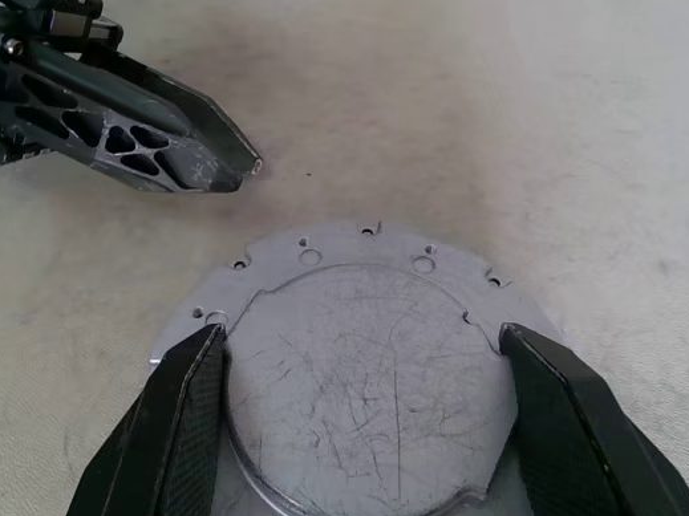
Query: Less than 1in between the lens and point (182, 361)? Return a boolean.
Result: false
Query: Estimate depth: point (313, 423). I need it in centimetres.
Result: 9.2cm
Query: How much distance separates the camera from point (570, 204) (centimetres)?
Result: 19.0cm
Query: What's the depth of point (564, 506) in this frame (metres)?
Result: 0.077m
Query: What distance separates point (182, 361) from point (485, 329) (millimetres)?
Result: 59mm
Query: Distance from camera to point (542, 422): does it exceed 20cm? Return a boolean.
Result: false
